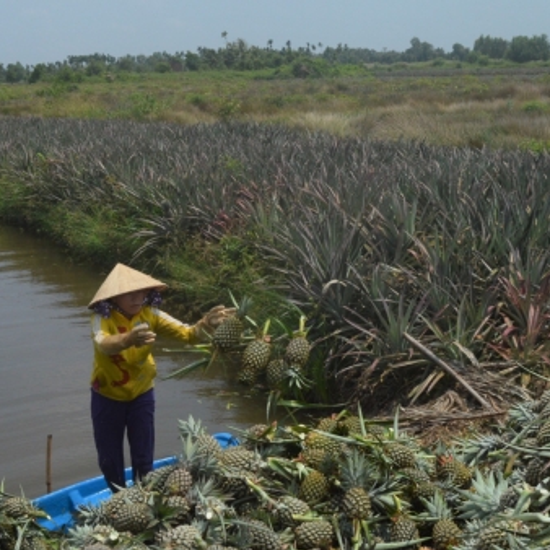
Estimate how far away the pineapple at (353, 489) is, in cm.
352.5
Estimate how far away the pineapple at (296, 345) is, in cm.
474.2
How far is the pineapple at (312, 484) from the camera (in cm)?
361.3
